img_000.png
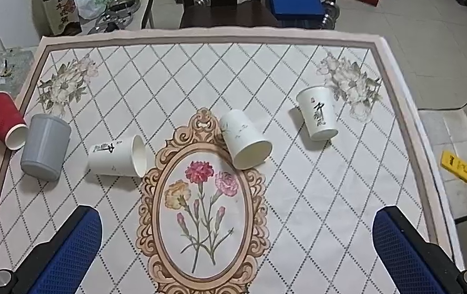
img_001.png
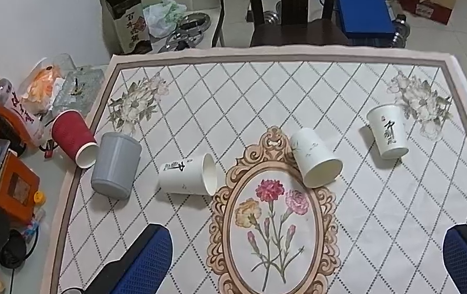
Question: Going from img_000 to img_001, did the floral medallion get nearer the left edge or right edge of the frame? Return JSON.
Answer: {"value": "right edge"}

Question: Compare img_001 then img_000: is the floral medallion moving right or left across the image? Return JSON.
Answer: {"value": "left"}

